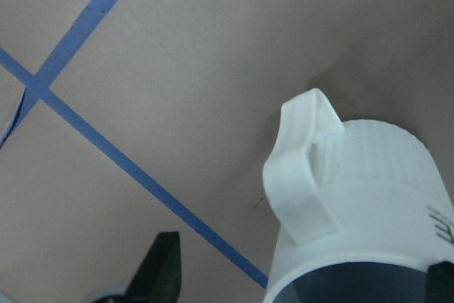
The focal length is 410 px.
what correction lines the end effector up with the handle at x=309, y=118? horizontal and vertical
A rough figure will do. Answer: 0 centimetres right and 5 centimetres up.
